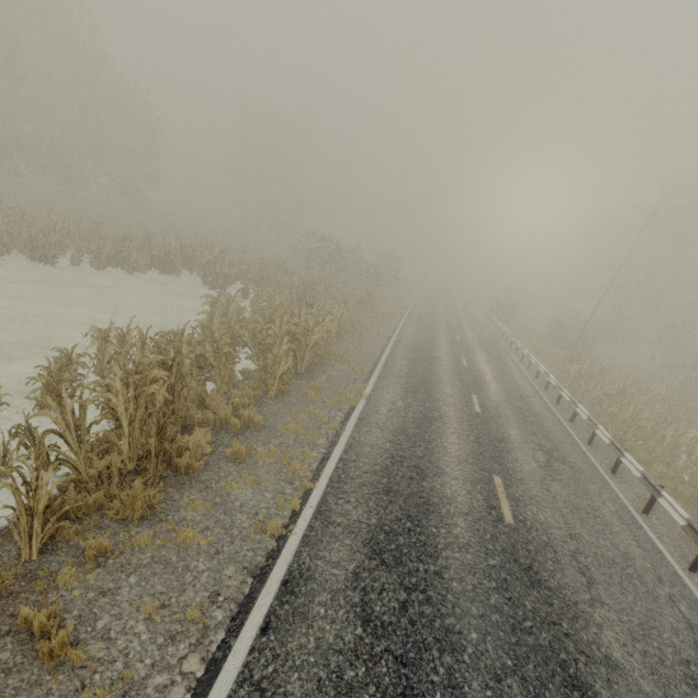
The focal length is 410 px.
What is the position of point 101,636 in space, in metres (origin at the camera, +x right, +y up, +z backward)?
(-2.60, -3.03, -4.21)

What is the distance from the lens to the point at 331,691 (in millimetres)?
4063

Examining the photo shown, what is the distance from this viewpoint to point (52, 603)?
4400 millimetres

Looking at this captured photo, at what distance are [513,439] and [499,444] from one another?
3.09ft

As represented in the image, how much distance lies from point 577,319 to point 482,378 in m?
32.0

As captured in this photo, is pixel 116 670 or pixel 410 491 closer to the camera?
pixel 116 670

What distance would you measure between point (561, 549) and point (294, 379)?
7.82 metres

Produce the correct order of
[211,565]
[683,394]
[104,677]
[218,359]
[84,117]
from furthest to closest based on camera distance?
1. [84,117]
2. [683,394]
3. [218,359]
4. [211,565]
5. [104,677]

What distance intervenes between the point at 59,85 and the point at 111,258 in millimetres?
24355

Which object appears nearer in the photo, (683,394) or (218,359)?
(218,359)

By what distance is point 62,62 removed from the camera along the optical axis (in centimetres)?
3233

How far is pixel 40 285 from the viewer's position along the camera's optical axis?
16581 millimetres

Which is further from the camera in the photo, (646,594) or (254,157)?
(254,157)

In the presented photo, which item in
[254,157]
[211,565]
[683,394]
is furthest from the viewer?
[254,157]

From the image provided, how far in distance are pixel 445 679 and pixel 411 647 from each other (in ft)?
1.55

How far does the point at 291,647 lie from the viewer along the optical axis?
441 centimetres

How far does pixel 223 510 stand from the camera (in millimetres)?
6398

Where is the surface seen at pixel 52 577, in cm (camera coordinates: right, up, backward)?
(-342, -266, -467)

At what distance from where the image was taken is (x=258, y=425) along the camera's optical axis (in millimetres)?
9063

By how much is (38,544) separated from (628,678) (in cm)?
749
